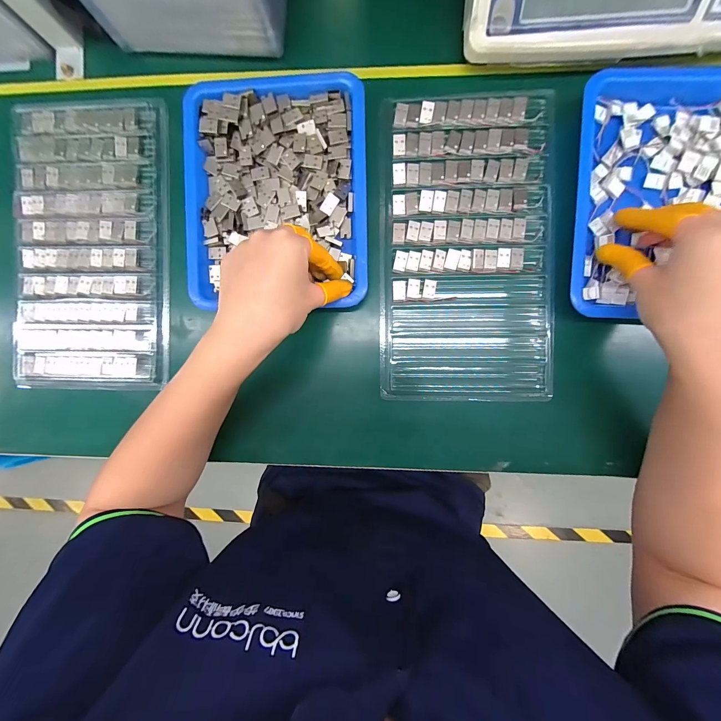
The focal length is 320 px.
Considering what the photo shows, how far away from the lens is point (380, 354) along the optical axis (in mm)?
319

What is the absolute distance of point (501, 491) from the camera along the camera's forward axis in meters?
1.072

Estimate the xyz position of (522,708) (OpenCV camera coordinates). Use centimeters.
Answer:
(8.9, 19.1, 17.3)

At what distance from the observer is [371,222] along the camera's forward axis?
0.318m

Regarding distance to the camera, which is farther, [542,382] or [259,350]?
[542,382]

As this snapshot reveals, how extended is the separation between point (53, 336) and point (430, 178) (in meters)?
0.421

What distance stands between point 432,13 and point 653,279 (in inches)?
15.89

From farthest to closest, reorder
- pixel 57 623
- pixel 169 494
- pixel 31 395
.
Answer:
pixel 31 395, pixel 169 494, pixel 57 623

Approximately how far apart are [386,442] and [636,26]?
1.389 ft

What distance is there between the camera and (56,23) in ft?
0.994

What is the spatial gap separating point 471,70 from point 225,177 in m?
0.257

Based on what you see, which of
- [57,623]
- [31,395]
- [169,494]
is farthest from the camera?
[31,395]

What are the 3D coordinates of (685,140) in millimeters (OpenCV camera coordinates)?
(294, -199, 286)

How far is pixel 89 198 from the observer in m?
0.326

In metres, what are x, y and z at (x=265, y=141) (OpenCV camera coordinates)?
(-0.092, -0.212, 0.305)

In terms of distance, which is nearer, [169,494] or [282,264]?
[282,264]

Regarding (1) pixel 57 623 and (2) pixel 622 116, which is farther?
(2) pixel 622 116

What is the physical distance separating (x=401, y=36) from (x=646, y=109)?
29.2 centimetres

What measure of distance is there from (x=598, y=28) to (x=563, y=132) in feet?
0.240

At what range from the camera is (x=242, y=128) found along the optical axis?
302mm

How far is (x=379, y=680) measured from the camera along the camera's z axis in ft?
0.518

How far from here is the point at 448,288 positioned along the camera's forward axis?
0.307 meters

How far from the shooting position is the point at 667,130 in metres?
0.290
